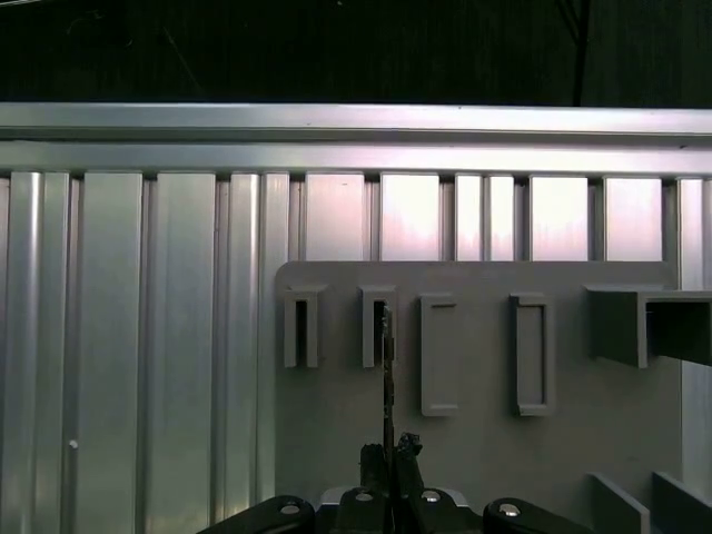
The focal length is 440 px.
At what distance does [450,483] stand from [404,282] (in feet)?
0.34

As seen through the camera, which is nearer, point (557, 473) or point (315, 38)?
point (557, 473)

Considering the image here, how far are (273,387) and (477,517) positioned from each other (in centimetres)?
14.5

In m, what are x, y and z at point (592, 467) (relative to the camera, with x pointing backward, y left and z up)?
(-0.222, -0.121, -0.099)

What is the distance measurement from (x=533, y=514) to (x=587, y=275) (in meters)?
0.15

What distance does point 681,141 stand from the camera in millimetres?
234

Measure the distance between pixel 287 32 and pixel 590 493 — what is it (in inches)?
43.35

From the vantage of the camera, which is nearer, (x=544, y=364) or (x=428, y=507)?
(x=428, y=507)

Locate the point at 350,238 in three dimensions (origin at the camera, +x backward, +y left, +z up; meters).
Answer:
(-0.231, 0.002, 0.018)

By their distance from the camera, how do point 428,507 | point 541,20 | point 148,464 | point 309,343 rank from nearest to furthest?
point 428,507 < point 309,343 < point 148,464 < point 541,20

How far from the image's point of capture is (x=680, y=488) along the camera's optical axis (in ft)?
0.67

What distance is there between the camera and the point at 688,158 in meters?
0.23

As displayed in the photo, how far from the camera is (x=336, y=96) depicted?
1031 mm

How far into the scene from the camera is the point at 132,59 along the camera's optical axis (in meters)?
1.04

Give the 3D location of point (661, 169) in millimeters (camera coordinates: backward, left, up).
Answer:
(-232, -164, 55)

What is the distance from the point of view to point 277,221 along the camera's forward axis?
0.762 feet

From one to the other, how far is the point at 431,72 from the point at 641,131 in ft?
2.92

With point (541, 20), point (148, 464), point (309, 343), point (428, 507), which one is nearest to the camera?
point (428, 507)

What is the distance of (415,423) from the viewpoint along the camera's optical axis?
0.730 feet

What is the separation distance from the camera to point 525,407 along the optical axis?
21.2 cm

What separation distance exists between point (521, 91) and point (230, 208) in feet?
3.26

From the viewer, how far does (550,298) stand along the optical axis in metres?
0.21

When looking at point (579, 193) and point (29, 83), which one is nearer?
point (579, 193)
